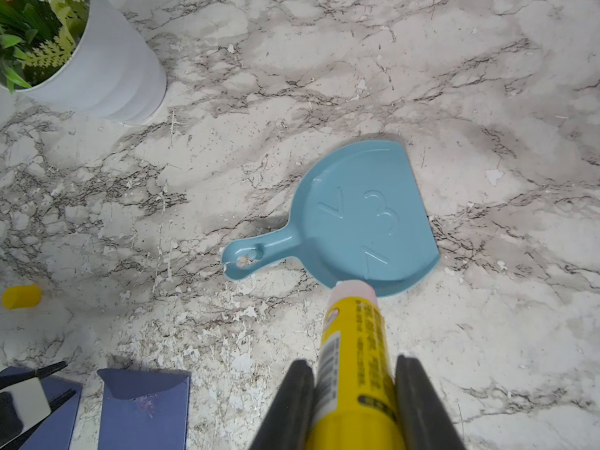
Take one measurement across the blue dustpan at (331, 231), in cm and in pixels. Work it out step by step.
True size ≈ 20.7 cm
Edge pixels: (224, 266), (422, 203)
Size in the image = √((422 - 224)² + (266 - 203)²) = 208 px
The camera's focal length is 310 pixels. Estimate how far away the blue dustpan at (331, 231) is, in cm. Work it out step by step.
Distance from the camera = focal length · true size / size in the image = 310 · 20.7 / 208 = 30.9 cm
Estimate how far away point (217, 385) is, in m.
0.324
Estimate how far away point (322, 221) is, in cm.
32.8
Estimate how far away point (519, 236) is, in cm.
28.9
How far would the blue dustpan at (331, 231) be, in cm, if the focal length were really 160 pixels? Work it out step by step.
Distance from the camera = focal length · true size / size in the image = 160 · 20.7 / 208 = 15.9 cm
